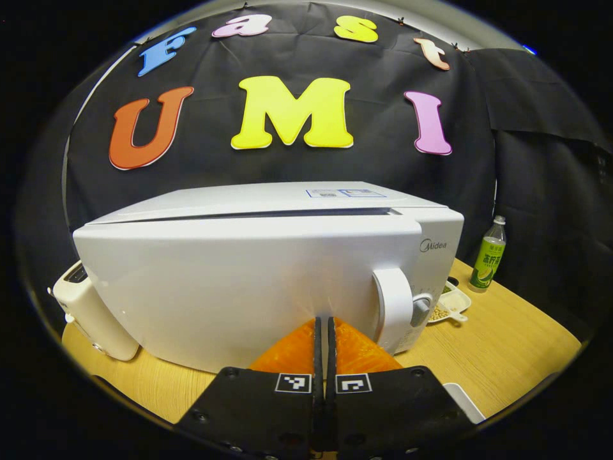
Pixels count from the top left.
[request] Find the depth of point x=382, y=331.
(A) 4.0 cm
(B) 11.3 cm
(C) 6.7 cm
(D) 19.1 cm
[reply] B
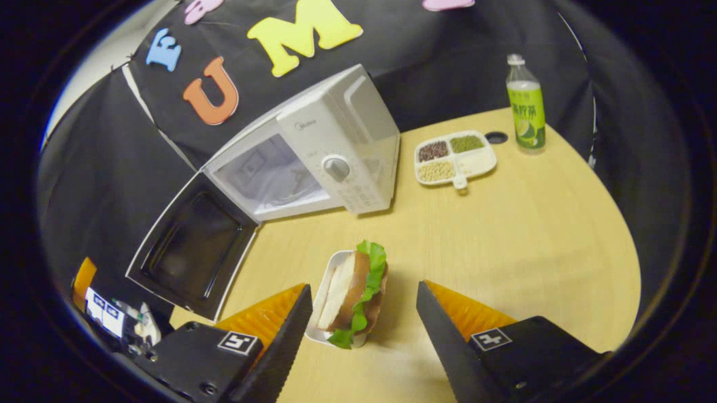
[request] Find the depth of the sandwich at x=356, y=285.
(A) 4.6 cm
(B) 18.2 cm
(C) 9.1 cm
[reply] B
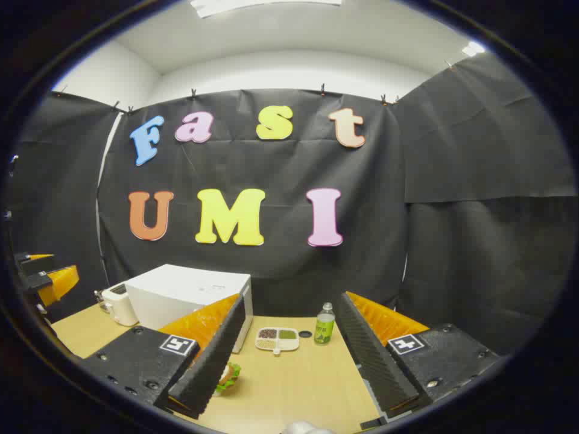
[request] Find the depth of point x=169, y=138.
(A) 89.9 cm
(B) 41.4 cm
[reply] A
